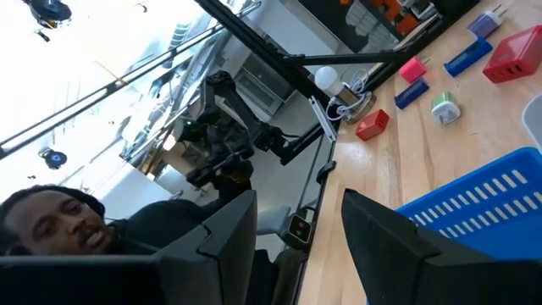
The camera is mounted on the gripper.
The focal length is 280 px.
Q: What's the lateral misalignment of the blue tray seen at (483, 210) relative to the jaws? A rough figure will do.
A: 17 centimeters right
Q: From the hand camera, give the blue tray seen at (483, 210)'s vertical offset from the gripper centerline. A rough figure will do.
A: 7 centimeters down
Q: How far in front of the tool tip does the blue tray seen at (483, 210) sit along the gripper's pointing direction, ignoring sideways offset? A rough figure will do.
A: 10 centimeters
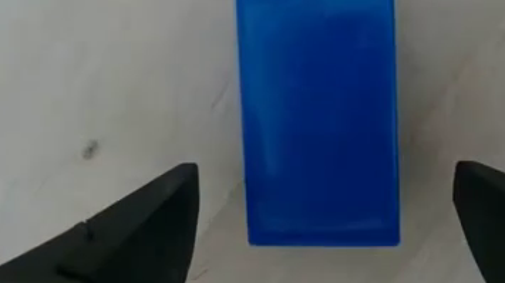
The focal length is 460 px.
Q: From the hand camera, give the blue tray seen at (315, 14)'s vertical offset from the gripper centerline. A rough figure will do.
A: 4 centimeters up
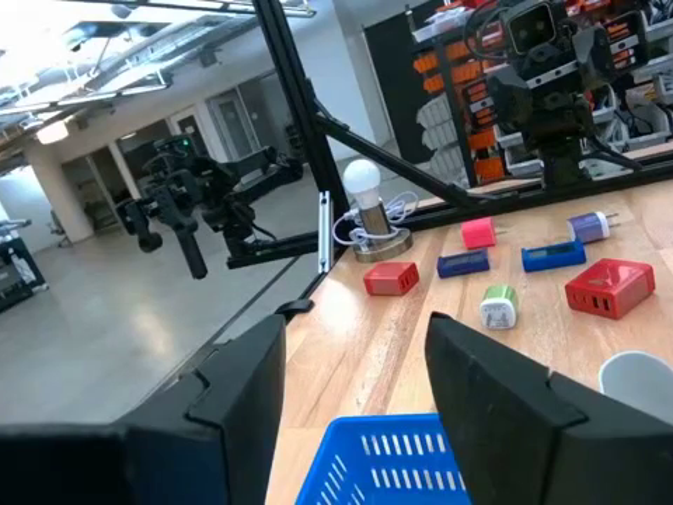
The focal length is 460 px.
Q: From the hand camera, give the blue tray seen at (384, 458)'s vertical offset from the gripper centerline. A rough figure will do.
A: 17 centimeters down
